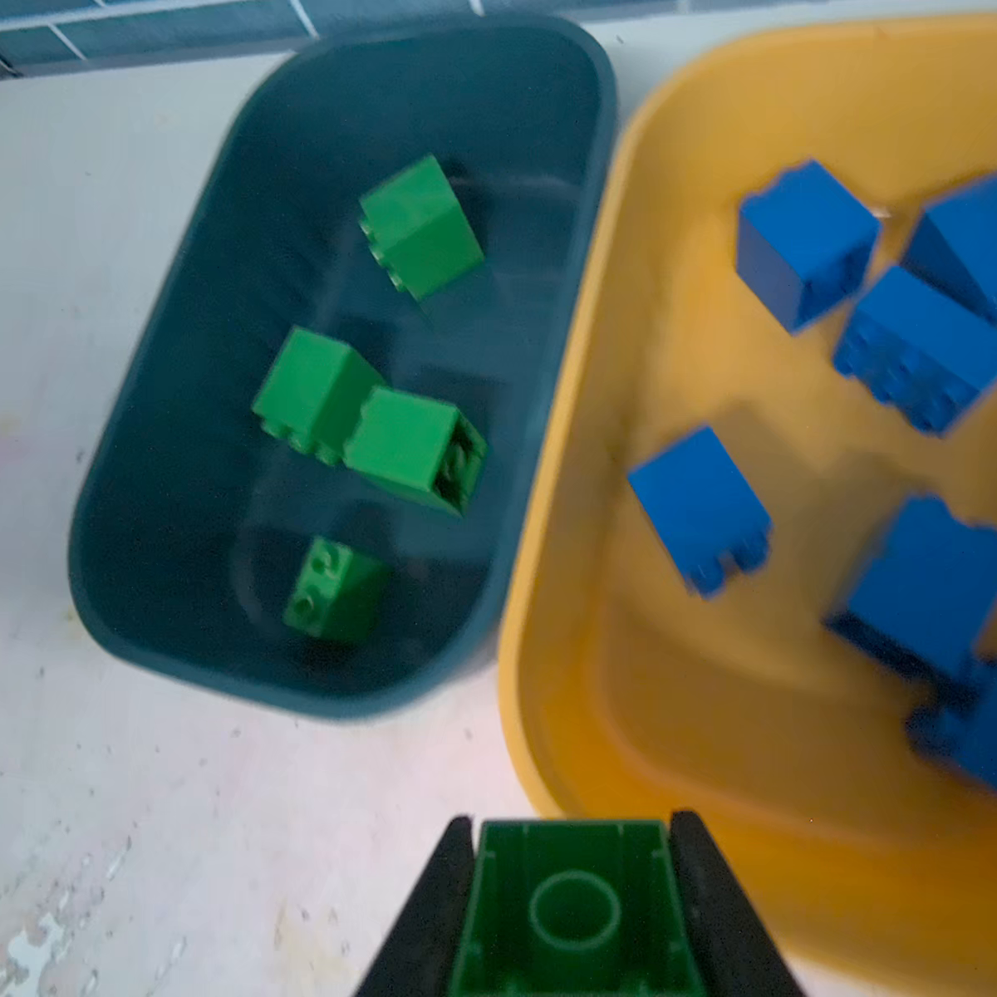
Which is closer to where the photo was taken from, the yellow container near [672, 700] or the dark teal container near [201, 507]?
yellow container
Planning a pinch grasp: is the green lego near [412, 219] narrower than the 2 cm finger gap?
No.
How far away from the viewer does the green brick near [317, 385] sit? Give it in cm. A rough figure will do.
23
